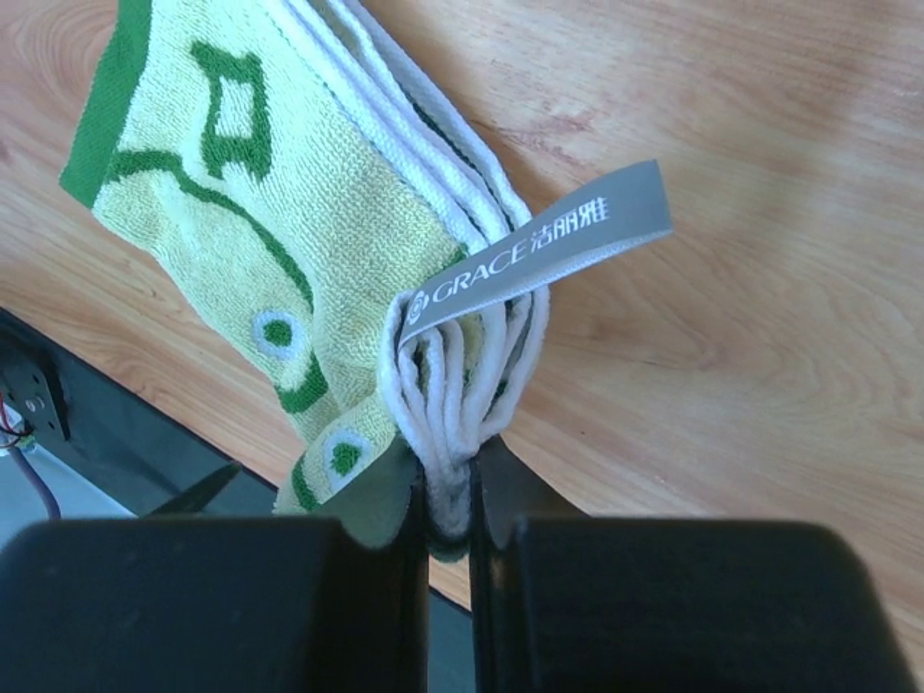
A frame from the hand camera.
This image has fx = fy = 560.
The lateral shift required before the jaws line up with the grey label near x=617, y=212 is 0.03 metres right.
Taken left-right from the claw, the cloth near x=262, y=143 is located 0.05 metres left.
The forward offset of the cloth near x=262, y=143 from the gripper's fingertips along the gripper's pointing direction is 0.05 metres.
